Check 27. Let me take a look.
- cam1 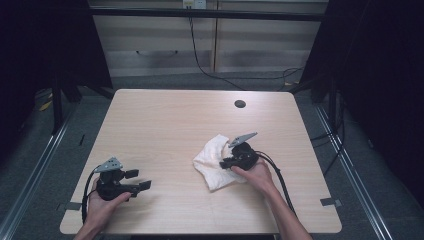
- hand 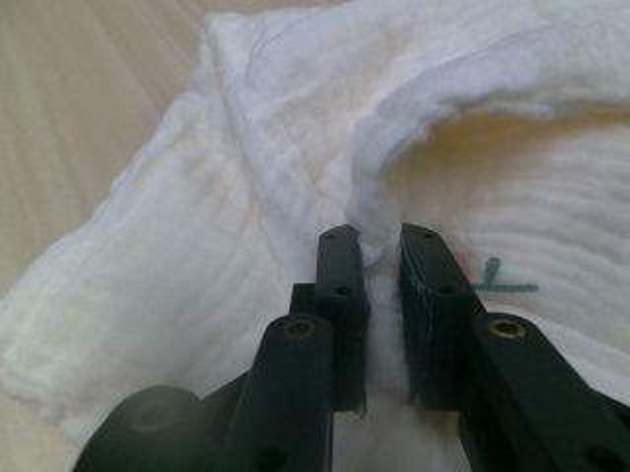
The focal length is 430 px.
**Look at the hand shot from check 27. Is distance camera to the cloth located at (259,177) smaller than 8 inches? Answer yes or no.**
yes

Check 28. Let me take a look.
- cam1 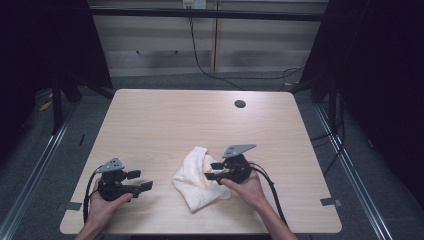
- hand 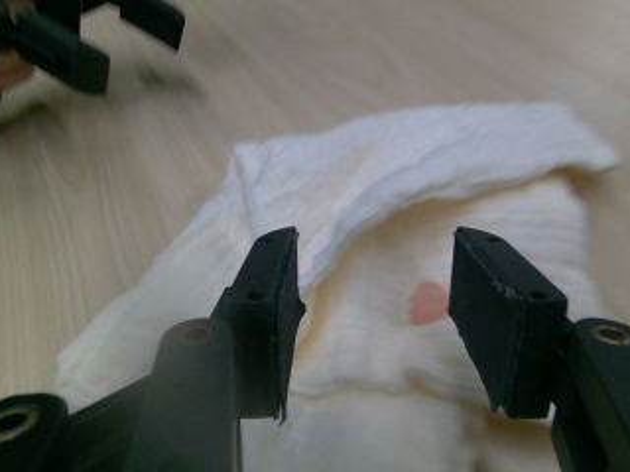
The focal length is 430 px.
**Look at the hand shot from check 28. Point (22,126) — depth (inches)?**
The depth is 11.8 inches.

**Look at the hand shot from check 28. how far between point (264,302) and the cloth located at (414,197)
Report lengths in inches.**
It's about 4.2 inches.

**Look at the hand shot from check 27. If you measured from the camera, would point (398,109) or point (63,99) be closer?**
Pretty sure it's point (398,109).

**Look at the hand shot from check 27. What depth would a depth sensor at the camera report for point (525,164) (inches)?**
I'd say 3.8 inches.

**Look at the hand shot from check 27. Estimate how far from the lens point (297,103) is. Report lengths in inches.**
I'd estimate 4.5 inches.

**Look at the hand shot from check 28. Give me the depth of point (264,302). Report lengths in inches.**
About 2.8 inches.

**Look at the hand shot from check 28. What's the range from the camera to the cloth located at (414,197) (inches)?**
It's about 6.4 inches away.

